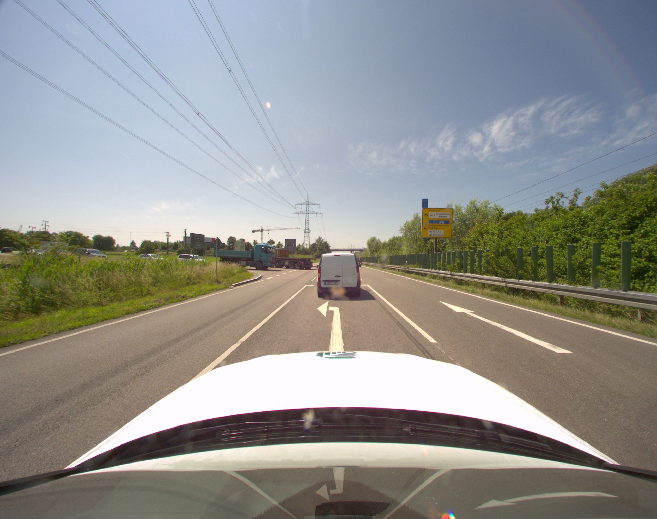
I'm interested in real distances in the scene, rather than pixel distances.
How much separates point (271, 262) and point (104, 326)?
26.4 meters

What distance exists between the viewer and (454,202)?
2004 centimetres

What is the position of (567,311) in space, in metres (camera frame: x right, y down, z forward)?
(6.34, 1.42, 6.64)

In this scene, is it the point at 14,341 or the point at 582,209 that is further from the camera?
the point at 582,209

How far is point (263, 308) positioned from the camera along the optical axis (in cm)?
783

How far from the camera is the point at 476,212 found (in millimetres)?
20036

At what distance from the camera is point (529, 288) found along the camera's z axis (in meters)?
8.47

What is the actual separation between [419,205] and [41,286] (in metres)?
21.4

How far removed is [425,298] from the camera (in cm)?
907

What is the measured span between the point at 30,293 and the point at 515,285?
15981mm

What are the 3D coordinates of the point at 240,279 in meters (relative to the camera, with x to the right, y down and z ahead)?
(-6.19, 1.41, 16.50)

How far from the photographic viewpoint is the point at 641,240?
25.2 feet

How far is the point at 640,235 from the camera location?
788cm

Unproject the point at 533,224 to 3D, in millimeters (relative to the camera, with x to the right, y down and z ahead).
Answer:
(10813, -1803, 13282)

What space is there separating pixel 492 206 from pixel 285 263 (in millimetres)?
27532

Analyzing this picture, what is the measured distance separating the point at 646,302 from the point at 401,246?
33144 millimetres

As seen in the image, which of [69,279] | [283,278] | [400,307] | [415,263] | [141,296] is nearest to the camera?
[400,307]

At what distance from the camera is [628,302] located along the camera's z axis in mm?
5573

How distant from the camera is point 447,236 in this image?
67.1ft

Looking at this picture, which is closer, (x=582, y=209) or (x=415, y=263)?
(x=582, y=209)

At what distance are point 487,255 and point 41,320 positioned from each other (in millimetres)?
15483

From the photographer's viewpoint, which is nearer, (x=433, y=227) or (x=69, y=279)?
(x=69, y=279)

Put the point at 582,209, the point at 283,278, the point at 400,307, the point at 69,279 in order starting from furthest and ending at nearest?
the point at 283,278 → the point at 582,209 → the point at 69,279 → the point at 400,307
